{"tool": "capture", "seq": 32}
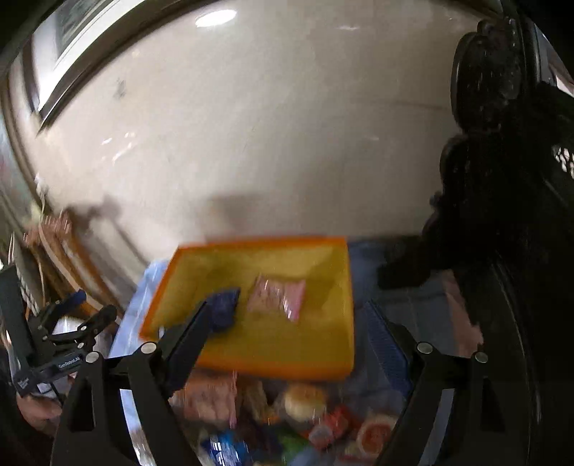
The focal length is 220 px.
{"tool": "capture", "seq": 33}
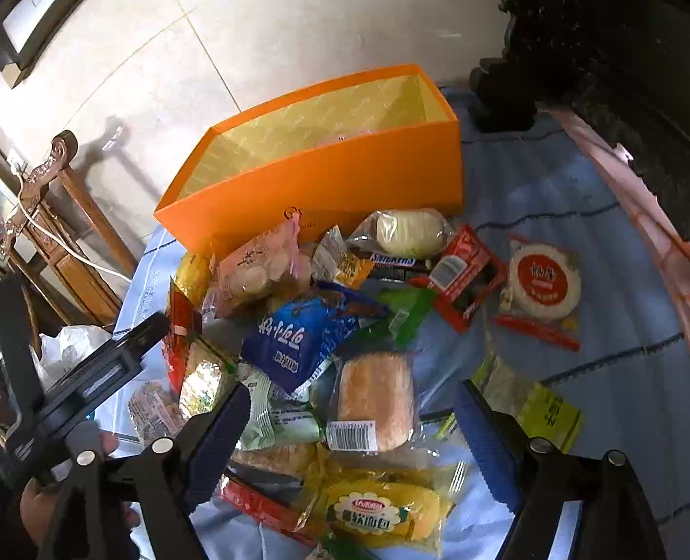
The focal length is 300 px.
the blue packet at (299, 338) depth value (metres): 0.200
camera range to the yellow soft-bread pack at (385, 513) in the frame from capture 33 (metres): 0.140
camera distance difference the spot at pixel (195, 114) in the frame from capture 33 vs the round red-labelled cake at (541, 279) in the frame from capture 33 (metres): 0.224
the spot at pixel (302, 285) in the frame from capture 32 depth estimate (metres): 0.428
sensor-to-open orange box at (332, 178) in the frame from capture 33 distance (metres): 0.262
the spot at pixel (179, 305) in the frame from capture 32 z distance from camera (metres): 0.399
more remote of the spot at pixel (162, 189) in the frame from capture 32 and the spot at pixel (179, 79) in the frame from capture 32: spot at pixel (162, 189) in the frame from capture 32
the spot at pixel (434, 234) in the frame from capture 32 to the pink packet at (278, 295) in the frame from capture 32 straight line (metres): 0.304
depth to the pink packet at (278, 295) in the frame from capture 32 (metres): 0.419
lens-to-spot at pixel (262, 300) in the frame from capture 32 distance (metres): 0.423
